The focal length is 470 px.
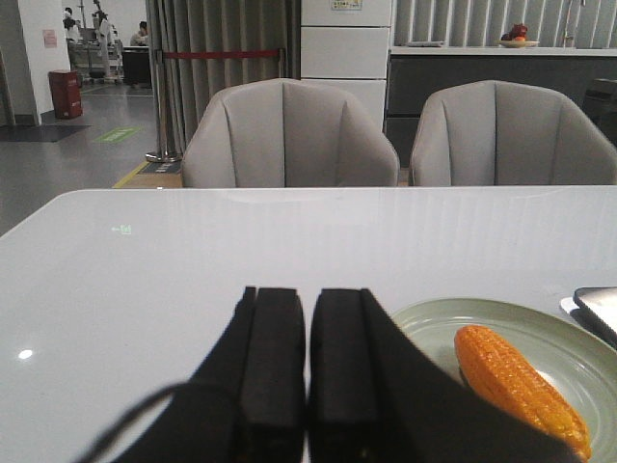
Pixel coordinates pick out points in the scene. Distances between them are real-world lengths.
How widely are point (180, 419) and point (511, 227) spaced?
715mm

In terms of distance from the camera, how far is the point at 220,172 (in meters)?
1.06

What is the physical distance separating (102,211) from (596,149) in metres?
1.04

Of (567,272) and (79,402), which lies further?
(567,272)

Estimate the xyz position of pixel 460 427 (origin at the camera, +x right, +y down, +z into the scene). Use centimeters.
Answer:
(2.0, 2.9, 6.4)

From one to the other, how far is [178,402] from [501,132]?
1.25 meters

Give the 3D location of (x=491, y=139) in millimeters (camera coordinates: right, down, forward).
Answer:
(456, -177, 1193)

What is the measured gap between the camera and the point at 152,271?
56.7 centimetres

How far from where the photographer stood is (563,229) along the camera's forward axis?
701 millimetres

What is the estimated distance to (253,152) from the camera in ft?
3.68

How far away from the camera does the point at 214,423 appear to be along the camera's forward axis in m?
0.07

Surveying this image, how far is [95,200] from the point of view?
785 mm

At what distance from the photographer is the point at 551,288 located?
0.54 meters

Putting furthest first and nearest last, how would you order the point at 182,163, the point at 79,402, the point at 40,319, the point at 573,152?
the point at 573,152, the point at 182,163, the point at 40,319, the point at 79,402

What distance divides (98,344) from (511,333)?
376 mm

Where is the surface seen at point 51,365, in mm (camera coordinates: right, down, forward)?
(-219, 132, 405)

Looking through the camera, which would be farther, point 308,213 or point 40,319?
point 308,213

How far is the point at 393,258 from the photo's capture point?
1.980 ft

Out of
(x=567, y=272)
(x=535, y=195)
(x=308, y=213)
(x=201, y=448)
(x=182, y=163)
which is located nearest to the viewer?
(x=201, y=448)

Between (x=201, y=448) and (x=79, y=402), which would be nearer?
(x=201, y=448)

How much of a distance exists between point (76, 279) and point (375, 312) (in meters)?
0.53

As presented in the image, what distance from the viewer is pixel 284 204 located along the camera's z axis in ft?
2.59

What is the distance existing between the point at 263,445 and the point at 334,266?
512 mm
